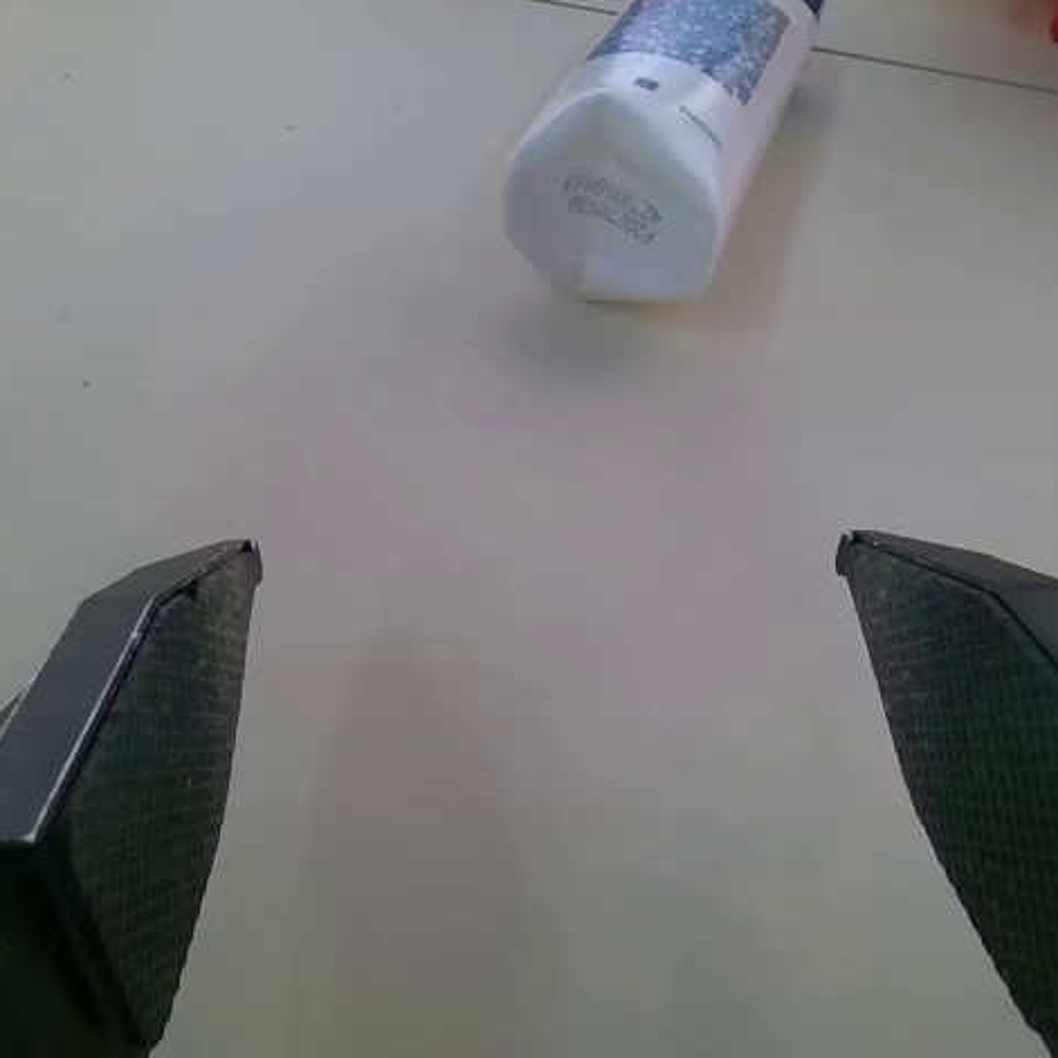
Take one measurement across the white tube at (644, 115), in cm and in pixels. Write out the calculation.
Physical size ≈ 4.3 cm
Edge pixels: (564, 81), (758, 165)
Size in pixels = √((758 − 564)² + (165 − 81)²) = 211 px
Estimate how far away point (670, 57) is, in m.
0.172
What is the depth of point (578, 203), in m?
0.171
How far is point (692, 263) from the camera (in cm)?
17.0
